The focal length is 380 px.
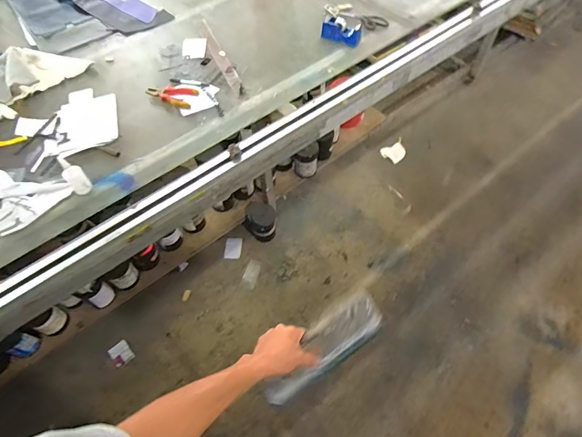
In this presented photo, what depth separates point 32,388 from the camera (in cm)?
122.7

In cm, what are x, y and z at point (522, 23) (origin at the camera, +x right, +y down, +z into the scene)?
(123.9, -104.2, 205.9)

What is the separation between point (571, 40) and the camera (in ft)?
7.24

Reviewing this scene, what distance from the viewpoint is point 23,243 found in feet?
2.75

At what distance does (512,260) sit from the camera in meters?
1.57

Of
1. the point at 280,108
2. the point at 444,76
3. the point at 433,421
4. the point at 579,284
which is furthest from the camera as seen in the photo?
the point at 444,76

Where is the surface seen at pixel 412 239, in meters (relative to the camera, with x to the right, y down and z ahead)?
(0.527, 0.091, 1.665)

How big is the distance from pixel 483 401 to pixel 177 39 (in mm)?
1582

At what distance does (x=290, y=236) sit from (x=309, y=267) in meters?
0.16

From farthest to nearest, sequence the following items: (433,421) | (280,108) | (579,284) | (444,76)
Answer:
(444,76) > (579,284) > (433,421) > (280,108)

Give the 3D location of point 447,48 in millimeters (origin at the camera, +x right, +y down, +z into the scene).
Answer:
(487, -532, 1200)

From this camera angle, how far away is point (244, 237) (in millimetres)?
1646

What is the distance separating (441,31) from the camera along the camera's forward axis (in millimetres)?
1189

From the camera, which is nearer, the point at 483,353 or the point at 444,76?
the point at 483,353

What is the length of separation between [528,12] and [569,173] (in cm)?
92.6

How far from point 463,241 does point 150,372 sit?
4.368 feet

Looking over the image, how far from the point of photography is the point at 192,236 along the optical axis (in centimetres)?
150.2

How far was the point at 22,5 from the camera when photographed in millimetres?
1308

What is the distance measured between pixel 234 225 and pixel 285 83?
0.66m

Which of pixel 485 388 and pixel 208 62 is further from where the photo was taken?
pixel 485 388

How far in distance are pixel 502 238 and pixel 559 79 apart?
42.65 inches

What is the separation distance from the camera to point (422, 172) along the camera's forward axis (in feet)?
6.00

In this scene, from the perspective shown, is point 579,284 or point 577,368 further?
point 579,284
